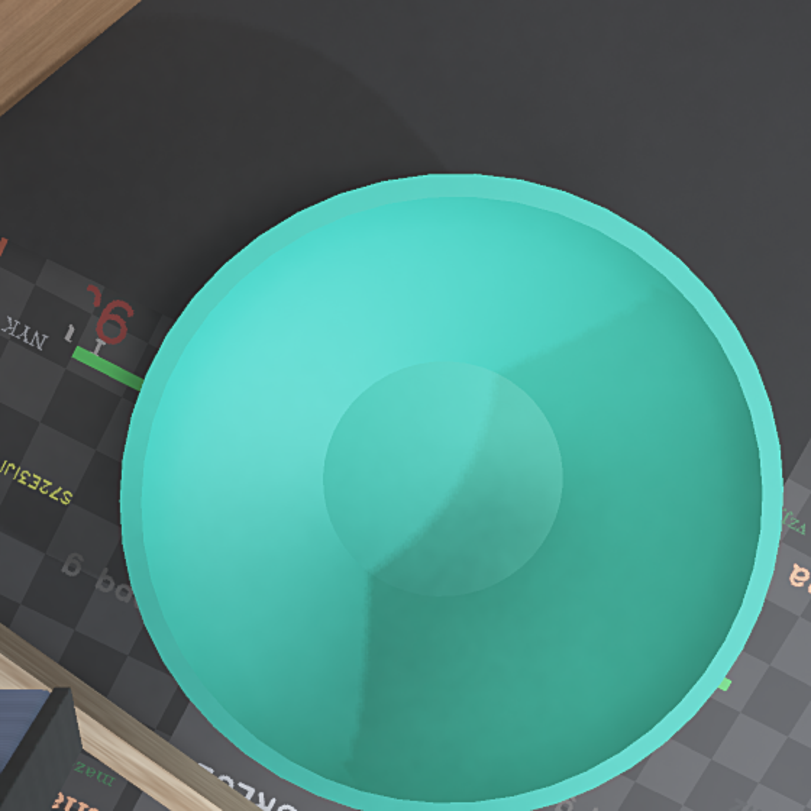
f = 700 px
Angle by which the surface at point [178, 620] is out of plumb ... 21 degrees
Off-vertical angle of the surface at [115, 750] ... 90 degrees
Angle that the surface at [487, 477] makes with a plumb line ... 90 degrees
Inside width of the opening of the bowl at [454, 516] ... 14.5 centimetres
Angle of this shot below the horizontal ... 83 degrees
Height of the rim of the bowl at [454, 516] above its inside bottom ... 3.6 centimetres
